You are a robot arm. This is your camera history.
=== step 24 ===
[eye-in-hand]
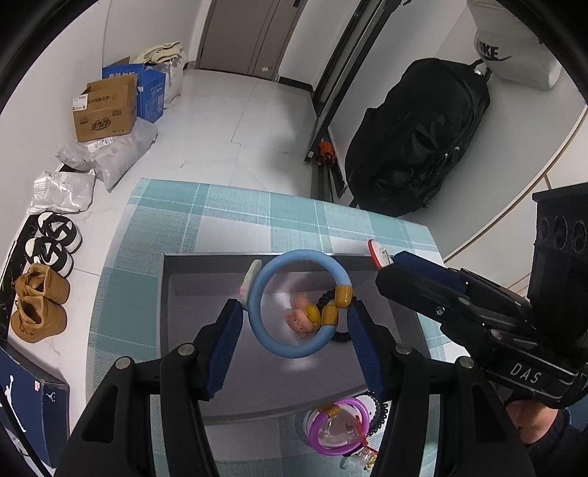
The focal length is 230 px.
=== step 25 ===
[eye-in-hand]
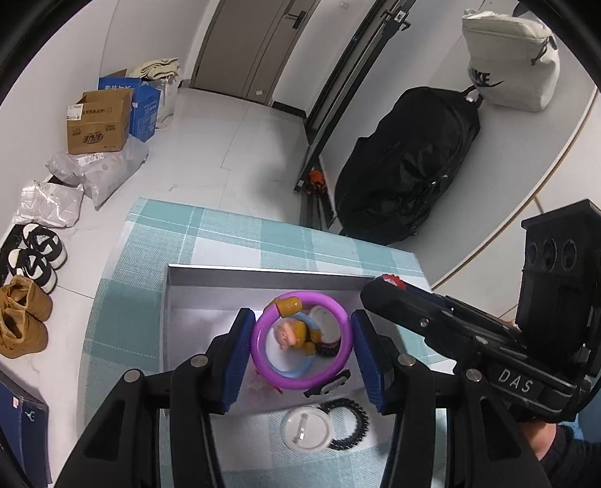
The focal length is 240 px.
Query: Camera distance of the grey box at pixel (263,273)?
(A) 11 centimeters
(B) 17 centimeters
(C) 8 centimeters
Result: (B) 17 centimeters
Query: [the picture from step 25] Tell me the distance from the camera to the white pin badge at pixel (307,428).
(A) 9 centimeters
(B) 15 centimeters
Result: (B) 15 centimeters
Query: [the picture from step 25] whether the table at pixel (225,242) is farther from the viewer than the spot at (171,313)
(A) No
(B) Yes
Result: (B) Yes
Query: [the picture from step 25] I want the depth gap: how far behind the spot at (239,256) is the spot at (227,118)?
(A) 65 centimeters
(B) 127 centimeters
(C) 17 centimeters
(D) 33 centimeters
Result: (B) 127 centimeters
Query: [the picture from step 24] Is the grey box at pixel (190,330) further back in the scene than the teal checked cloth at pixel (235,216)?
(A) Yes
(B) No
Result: (B) No
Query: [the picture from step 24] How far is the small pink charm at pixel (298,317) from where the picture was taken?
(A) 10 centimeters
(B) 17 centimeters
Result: (B) 17 centimeters
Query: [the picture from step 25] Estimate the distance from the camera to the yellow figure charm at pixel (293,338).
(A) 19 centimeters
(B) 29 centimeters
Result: (A) 19 centimeters
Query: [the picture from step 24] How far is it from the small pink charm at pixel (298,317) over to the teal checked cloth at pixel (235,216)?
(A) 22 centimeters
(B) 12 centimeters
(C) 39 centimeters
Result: (B) 12 centimeters
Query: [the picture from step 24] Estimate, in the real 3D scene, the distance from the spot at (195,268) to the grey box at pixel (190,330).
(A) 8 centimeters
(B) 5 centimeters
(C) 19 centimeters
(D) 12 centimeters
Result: (B) 5 centimeters
